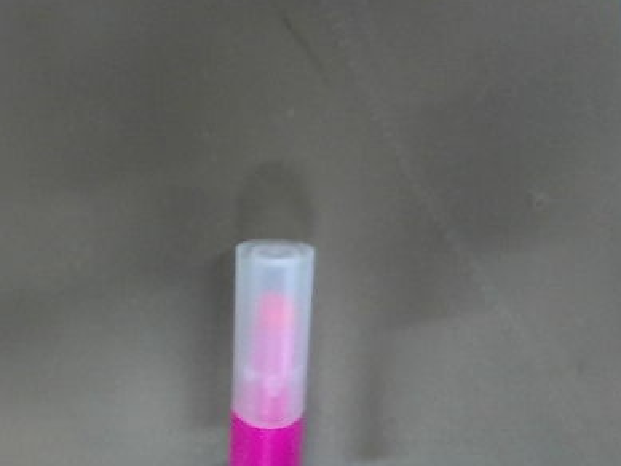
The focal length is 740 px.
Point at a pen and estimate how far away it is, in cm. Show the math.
Pixel: (268, 441)
Opposite edges: (230, 442), (300, 444)
Apparent span = sqrt((300 - 230)**2 + (444 - 442)**2) = 70 px
Actual span ~ 1.5 cm
Distance = focal length * actual span / apparent span = 740 * 1.5 / 70 = 15.9 cm
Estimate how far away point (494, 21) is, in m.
0.137
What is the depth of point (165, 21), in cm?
14.4
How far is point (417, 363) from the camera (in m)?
0.158
